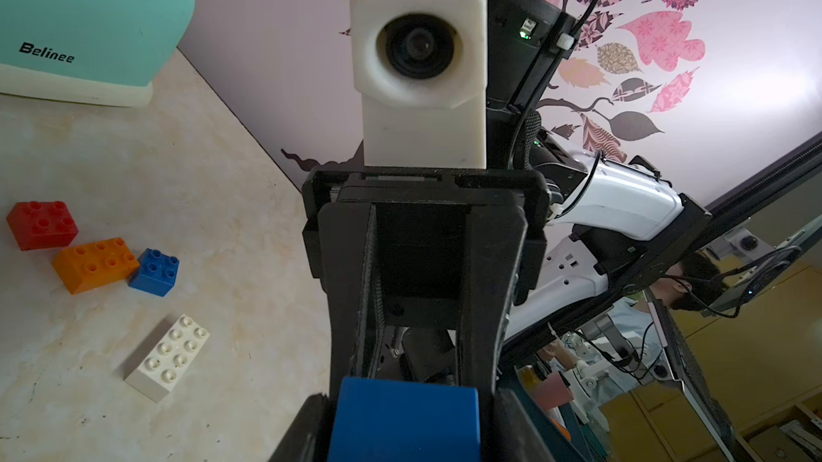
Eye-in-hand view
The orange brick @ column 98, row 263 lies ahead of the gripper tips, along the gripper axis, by 18.9 cm.
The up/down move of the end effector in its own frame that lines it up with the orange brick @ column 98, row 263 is 8.3 cm down.
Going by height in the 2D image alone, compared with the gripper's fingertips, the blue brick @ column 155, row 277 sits higher.
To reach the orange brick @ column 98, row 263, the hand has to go left.
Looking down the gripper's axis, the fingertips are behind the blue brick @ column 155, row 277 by 21.1 cm.
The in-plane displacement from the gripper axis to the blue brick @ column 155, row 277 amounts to 23.0 cm to the left and 11.1 cm down.
